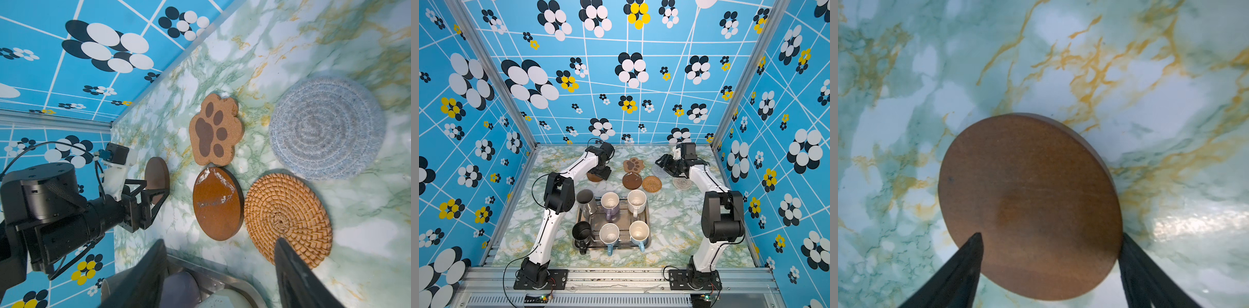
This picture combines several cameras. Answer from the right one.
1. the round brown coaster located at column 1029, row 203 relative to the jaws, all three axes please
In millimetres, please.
The fingertips need to go 9 millimeters left, 21 millimeters up and 6 millimeters forward.
